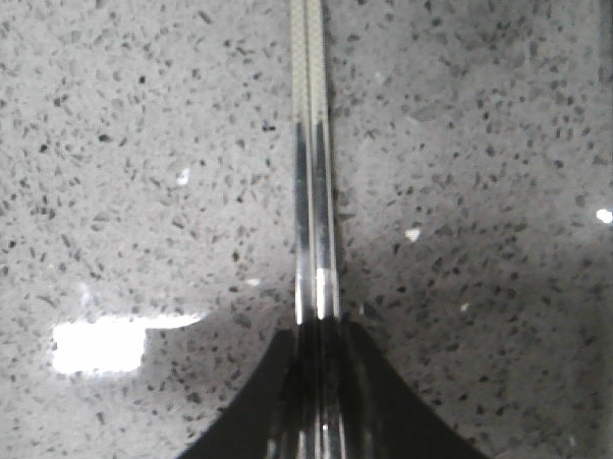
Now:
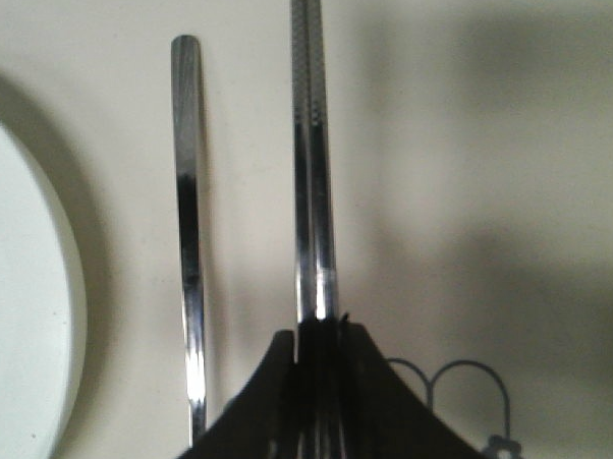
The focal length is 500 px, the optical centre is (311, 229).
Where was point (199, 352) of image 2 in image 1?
out of view
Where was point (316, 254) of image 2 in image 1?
moved
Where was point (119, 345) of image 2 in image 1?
out of view
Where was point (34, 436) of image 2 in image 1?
out of view
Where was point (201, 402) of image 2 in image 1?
out of view
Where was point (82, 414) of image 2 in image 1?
out of view
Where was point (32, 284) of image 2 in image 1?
out of view
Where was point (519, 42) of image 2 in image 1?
out of view
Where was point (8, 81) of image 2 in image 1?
out of view
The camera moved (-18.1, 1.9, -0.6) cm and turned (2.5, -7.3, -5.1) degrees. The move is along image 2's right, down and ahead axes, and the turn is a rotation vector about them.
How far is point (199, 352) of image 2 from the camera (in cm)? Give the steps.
In image 1: out of view, so can't triangulate
Depth ≈ 16.6 cm
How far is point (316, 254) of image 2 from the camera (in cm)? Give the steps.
In image 1: it moved, so can't triangulate
Depth ≈ 11.2 cm
